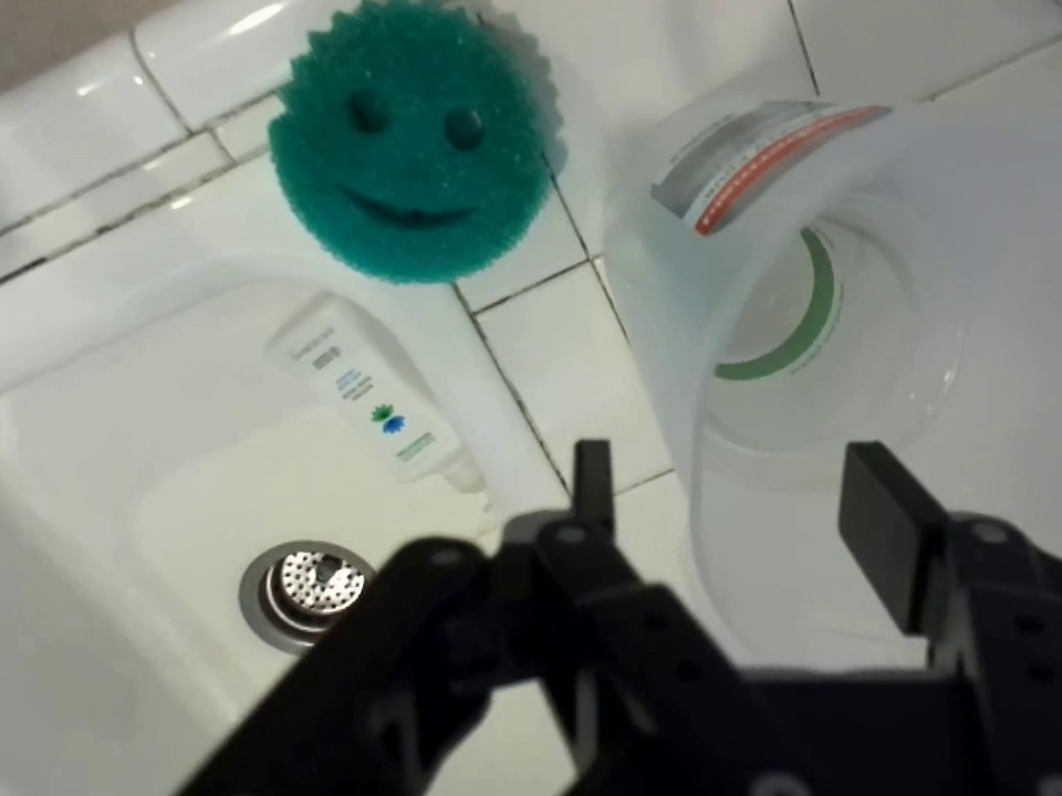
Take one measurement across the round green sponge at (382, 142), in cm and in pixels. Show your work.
Actual size: about 11.0 cm
Opposite edges: (269, 142), (562, 142)
Size in the image = 562 - 269 = 293 px
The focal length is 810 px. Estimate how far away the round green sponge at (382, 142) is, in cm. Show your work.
Depth = focal length * actual size / size in the image = 810 * 11.0 / 293 = 30.4 cm
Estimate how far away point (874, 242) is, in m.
0.31
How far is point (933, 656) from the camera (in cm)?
12.8
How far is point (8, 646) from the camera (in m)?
0.53
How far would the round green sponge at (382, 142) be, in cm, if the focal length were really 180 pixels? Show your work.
Depth = focal length * actual size / size in the image = 180 * 11.0 / 293 = 6.8 cm
